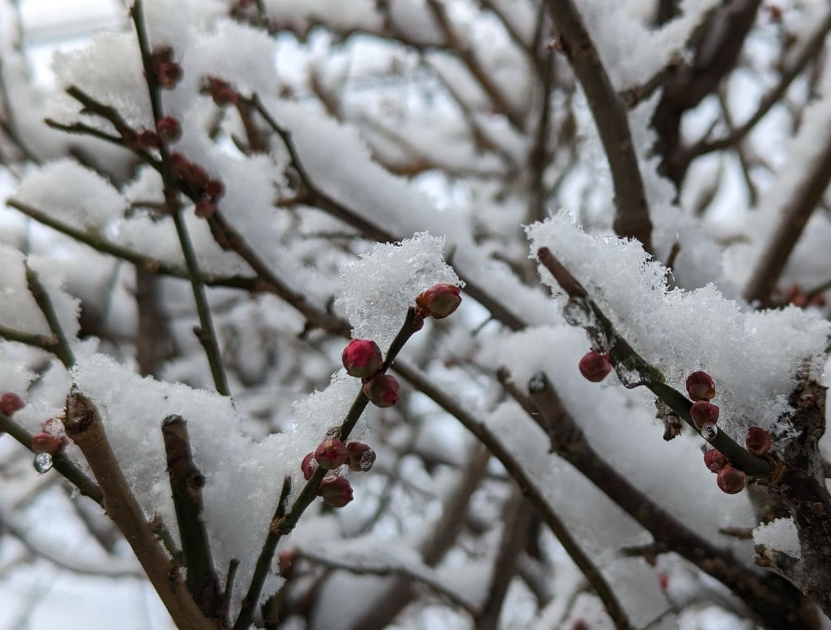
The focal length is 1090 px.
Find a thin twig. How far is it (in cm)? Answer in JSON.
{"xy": [647, 370], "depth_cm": 16.7}
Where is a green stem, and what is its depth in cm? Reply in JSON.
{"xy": [50, 317], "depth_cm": 22.0}
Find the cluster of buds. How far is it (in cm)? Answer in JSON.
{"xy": [710, 419], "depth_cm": 16.5}
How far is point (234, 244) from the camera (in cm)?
26.1
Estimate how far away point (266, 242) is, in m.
0.277
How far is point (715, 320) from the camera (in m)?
0.175
